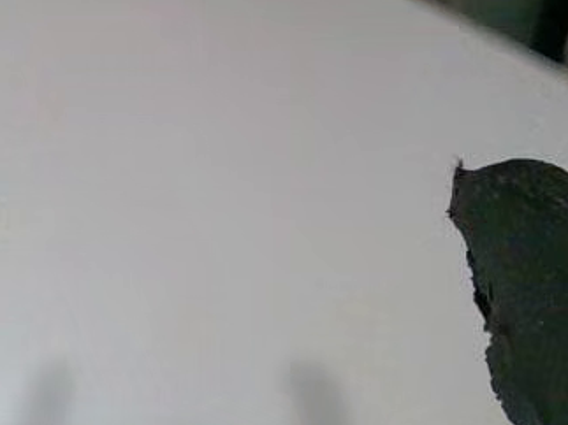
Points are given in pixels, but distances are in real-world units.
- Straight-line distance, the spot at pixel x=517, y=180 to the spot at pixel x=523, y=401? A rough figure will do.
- Straight line: 0.03m.
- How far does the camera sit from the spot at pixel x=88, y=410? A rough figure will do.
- I'd say 0.22m.
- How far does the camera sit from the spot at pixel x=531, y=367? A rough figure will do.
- It's roughly 0.09m from the lens.
